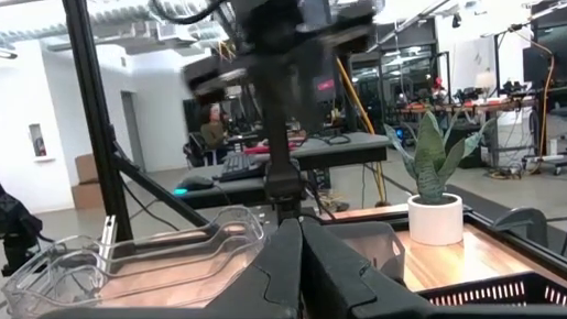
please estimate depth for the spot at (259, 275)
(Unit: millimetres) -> 68
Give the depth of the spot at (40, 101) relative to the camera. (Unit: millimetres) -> 4368
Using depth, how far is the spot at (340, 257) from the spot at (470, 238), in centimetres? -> 67.4
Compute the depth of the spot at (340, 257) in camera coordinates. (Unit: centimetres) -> 7.8
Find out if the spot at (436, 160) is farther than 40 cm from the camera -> yes
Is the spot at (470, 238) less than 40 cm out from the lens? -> no
